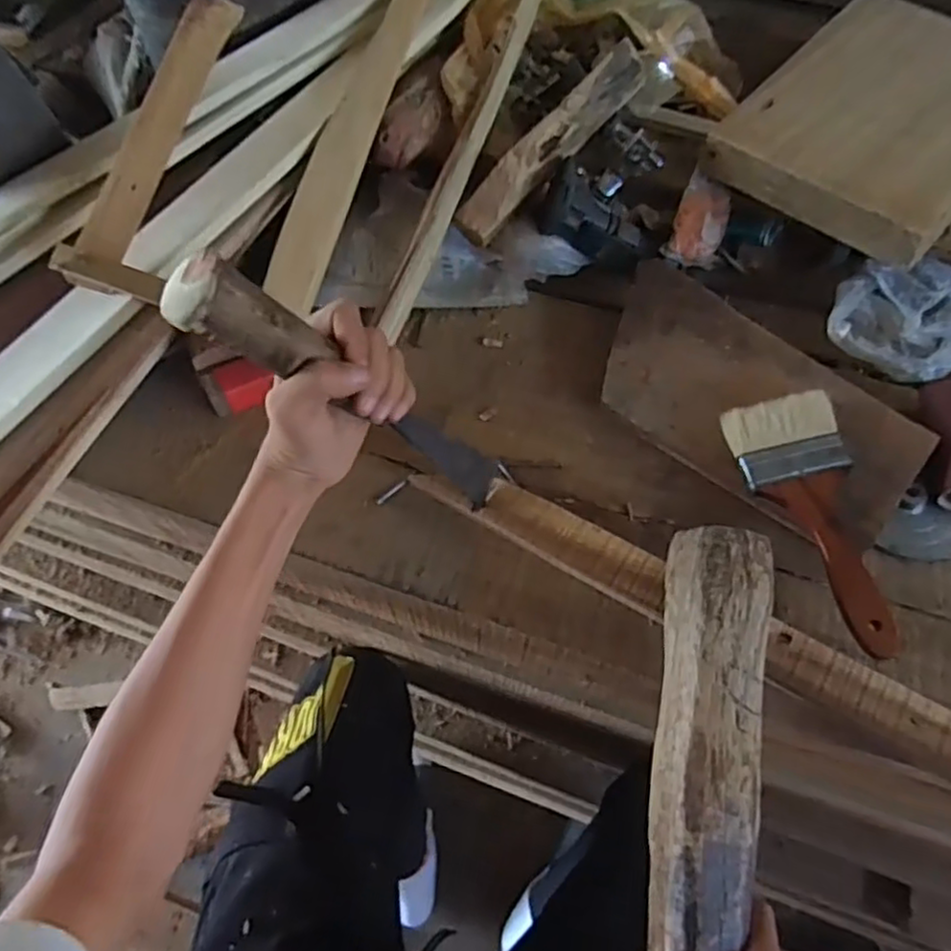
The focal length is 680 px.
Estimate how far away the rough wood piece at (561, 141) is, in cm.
57.8
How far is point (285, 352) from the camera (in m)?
0.372
